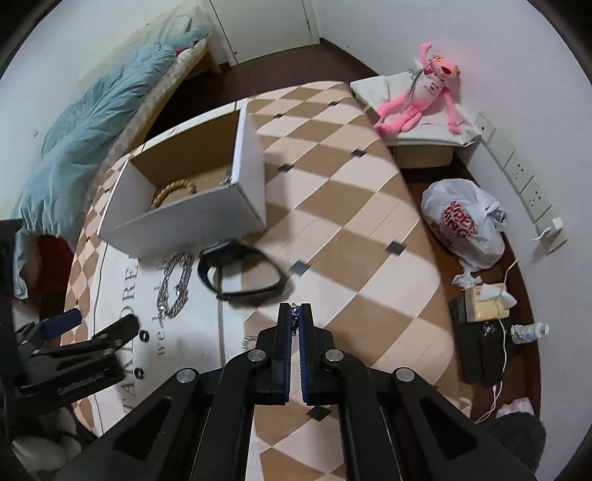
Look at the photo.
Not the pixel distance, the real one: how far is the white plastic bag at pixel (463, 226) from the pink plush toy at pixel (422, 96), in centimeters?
~45.1 centimeters.
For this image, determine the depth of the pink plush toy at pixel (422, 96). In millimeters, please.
~524 millimeters.
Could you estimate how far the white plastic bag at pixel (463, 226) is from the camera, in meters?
~0.432 meters.
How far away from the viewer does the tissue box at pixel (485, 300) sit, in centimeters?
~41.8 centimeters.
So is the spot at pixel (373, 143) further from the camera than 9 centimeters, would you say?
Yes.
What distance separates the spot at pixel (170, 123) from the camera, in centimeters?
~133.1 centimeters.
